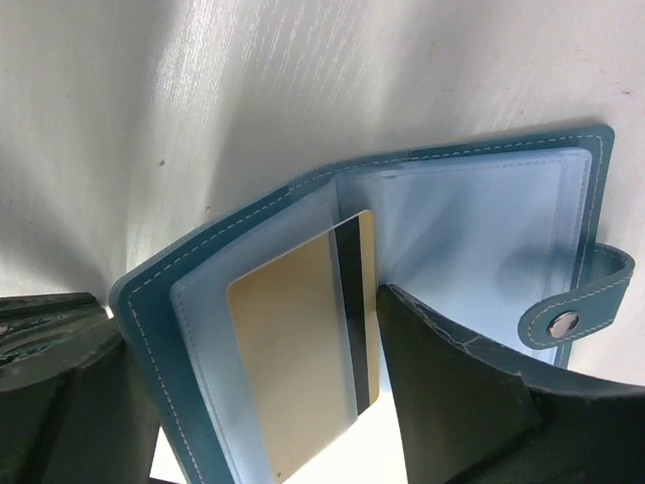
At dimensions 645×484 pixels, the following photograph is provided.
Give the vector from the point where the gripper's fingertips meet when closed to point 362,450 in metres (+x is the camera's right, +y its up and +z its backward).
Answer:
(0.034, -0.082, -0.060)

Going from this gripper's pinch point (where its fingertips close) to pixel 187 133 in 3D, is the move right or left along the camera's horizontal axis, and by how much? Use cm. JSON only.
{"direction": "left", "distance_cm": 2.5}

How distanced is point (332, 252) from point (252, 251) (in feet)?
0.084

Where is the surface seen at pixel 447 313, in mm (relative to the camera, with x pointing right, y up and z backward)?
(41, -24, -149)

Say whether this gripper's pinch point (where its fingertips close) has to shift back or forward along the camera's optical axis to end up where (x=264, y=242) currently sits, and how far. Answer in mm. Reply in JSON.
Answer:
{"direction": "back", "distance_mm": 39}

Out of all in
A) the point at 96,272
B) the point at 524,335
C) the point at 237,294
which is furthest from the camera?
the point at 96,272

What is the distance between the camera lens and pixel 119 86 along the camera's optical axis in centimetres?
12.0

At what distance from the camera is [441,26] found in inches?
4.66

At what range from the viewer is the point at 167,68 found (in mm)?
119

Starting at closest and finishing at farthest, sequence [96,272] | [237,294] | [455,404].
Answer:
1. [455,404]
2. [237,294]
3. [96,272]

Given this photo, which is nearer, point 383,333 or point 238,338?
point 238,338

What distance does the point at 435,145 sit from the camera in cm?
13.4

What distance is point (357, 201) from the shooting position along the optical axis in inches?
5.14

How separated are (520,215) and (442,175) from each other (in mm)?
29

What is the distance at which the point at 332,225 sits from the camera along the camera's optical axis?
4.81 inches

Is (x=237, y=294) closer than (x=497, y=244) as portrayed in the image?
Yes

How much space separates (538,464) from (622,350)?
147 millimetres

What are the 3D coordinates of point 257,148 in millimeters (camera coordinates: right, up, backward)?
(-20, 28, -132)

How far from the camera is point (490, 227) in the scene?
0.453 feet

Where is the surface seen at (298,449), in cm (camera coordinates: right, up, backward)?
(-0.8, -6.8, -14.3)

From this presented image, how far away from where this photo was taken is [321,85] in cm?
12.4

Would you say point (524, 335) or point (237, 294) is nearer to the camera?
point (237, 294)

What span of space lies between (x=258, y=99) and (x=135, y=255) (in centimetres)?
7.0

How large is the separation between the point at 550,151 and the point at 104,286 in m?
0.156

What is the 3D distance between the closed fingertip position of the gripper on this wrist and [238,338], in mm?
39

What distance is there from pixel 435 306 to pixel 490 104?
0.064 m

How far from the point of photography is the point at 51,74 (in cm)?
11.7
